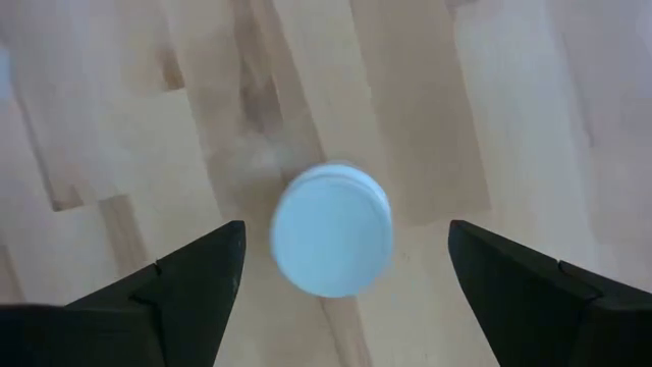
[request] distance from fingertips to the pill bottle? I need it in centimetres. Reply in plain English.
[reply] About 1.8 centimetres straight-line.
